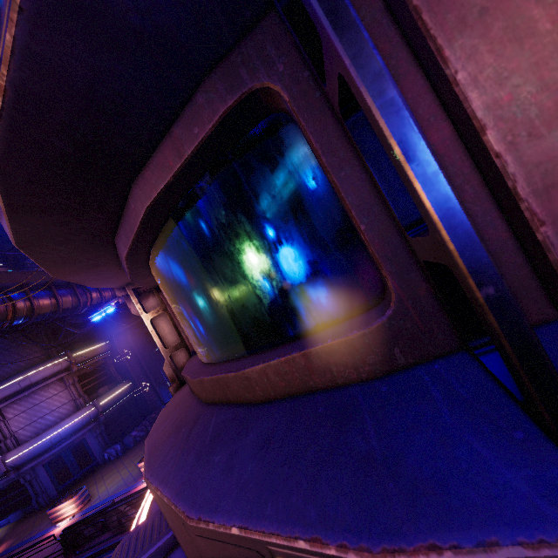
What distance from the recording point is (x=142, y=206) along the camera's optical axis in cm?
156

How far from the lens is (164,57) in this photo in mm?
1001

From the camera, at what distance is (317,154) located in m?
1.03

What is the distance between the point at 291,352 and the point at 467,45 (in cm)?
120

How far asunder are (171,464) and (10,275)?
693 inches

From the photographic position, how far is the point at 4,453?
1942 centimetres

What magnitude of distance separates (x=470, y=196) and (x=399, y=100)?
1.59 ft

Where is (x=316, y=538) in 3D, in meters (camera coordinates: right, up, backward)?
(0.10, -0.72, -0.77)

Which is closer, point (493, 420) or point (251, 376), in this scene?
point (493, 420)

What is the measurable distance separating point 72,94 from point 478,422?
1694 millimetres

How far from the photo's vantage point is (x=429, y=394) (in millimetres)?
920

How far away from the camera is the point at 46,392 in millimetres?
21453

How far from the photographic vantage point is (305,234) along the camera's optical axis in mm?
1346

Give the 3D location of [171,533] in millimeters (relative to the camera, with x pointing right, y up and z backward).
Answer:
(-797, -1881, -2064)

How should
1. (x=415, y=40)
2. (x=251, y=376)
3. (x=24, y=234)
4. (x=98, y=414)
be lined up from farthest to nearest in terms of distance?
(x=98, y=414) → (x=24, y=234) → (x=251, y=376) → (x=415, y=40)

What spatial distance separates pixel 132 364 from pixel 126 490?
1557 centimetres

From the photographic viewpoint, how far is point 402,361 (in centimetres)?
107

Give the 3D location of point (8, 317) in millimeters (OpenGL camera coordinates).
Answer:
(-12879, -1846, -13273)

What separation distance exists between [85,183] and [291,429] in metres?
1.56

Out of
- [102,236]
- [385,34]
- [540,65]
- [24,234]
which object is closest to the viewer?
[540,65]

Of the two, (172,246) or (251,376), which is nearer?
(251,376)

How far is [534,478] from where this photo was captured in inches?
23.9

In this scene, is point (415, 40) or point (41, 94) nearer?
point (415, 40)
